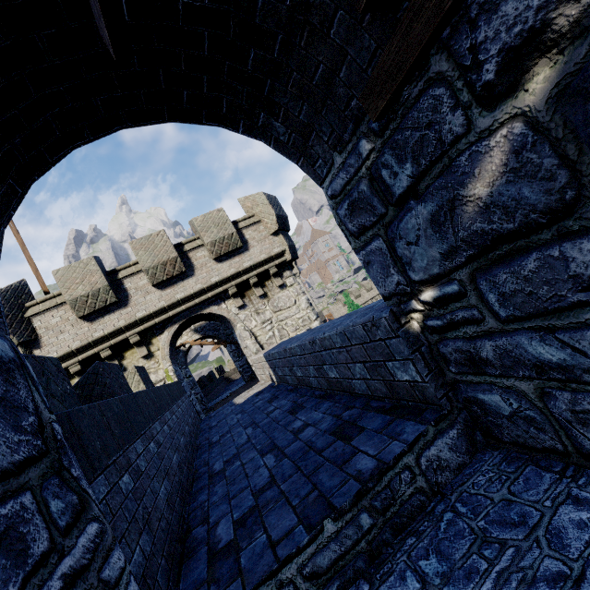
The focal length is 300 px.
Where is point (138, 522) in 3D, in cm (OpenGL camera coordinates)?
(-130, -188, -245)

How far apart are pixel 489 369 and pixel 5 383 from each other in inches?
127

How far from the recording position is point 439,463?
2531mm

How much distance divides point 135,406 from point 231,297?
8463mm

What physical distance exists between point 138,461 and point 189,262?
9.62 meters

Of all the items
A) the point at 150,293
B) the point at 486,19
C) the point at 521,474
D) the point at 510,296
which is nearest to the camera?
the point at 486,19

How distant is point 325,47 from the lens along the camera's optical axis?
2.02m

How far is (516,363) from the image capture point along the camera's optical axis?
205 centimetres

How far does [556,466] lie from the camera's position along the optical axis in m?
2.13

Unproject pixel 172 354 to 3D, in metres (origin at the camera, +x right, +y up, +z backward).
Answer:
(-5.07, -2.44, -12.20)

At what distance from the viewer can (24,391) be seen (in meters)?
1.85

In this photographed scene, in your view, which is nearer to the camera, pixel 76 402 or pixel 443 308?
pixel 443 308

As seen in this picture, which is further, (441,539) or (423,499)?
(423,499)

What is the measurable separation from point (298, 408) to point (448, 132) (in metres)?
4.87

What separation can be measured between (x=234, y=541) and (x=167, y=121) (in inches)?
153

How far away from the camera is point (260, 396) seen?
880cm

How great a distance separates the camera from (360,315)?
3767 millimetres

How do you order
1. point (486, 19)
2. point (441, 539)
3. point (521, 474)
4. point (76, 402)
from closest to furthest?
1. point (486, 19)
2. point (441, 539)
3. point (521, 474)
4. point (76, 402)

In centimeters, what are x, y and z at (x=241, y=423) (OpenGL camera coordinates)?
(-124, -297, -685)

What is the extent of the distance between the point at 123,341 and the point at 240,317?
4.35 meters

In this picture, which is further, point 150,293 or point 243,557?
point 150,293

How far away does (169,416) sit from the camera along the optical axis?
5859 mm

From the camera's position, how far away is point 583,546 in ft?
5.30
